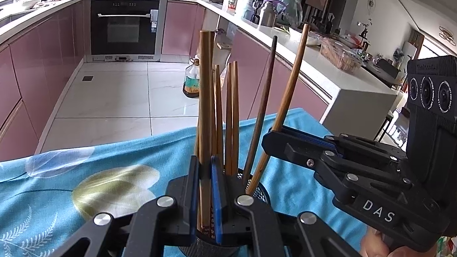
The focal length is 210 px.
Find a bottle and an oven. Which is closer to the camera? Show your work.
Bottle: pixel (191, 85), depth ≈ 177.4 cm
Oven: pixel (126, 23), depth ≈ 197.4 cm
Comparison: 177.4 < 197.4
Answer: bottle
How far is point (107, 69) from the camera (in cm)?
202.5
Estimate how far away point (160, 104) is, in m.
1.686
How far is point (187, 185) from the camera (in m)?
0.090
